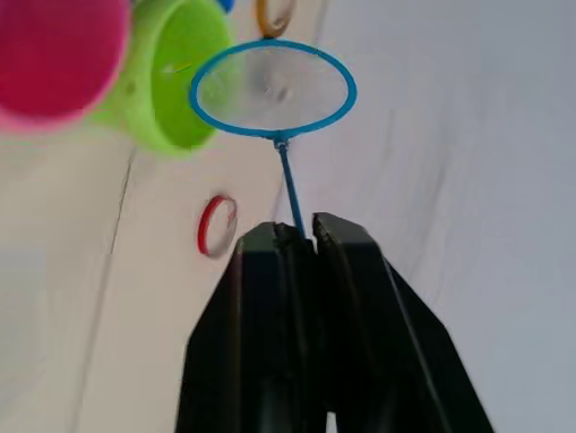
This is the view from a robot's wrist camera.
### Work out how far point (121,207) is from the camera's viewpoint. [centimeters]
It's about 39 cm away.

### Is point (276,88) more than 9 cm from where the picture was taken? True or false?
True

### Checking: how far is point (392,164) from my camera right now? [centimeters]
71 cm, roughly.

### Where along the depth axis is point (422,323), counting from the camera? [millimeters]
Depth: 65 mm.

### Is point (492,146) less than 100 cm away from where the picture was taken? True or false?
True

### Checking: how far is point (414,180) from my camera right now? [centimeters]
That's 70 cm.

